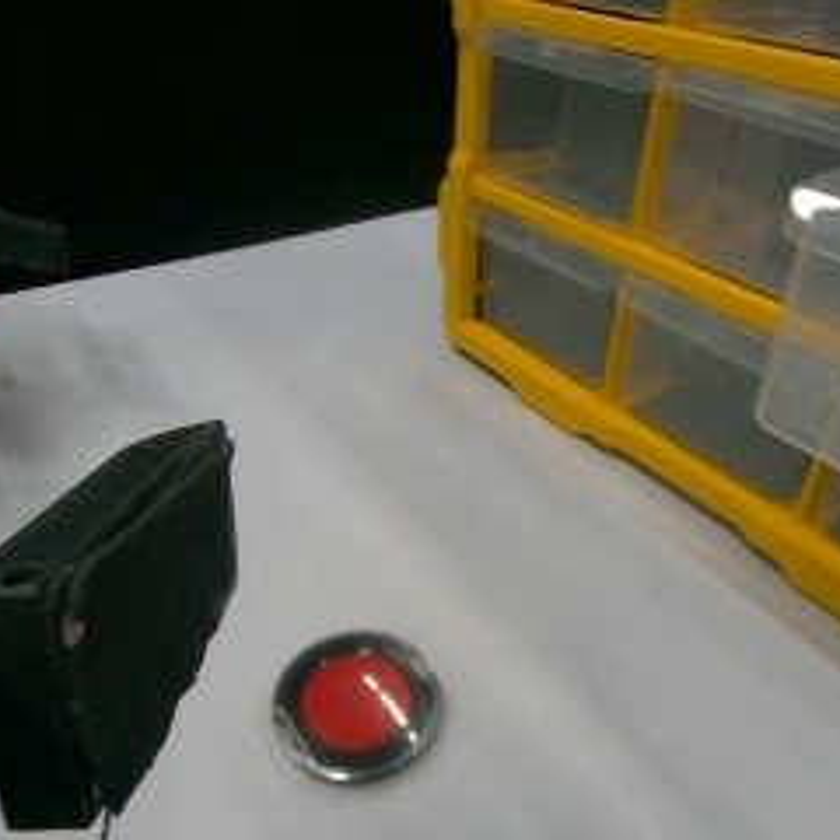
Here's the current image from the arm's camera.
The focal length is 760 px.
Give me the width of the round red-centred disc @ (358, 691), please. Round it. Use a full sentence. A grasp on the round red-centred disc @ (358, 691) requires a jaw opening of about 4 cm.
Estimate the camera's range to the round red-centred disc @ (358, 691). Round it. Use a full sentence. The z-distance from the camera to the round red-centred disc @ (358, 691) is 28 cm.
